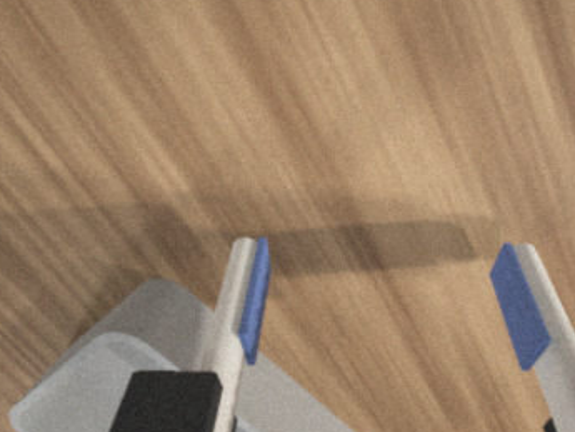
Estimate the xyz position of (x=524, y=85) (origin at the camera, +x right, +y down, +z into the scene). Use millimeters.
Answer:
(67, -37, 100)

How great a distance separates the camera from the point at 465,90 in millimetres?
104

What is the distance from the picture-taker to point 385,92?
4.32 inches

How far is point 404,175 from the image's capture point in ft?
0.40

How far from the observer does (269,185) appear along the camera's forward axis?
0.13m

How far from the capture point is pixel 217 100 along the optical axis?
123mm

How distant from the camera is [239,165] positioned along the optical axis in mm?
132

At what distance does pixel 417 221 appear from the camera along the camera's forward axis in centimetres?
12.7

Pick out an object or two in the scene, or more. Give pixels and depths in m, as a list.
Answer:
- tray [269,407]: 0.158 m

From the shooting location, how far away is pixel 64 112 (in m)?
0.14

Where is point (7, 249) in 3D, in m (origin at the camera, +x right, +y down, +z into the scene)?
(-0.110, 0.012, 0.173)

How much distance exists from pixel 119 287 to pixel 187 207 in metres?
0.05

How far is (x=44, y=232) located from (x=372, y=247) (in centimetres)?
12.6
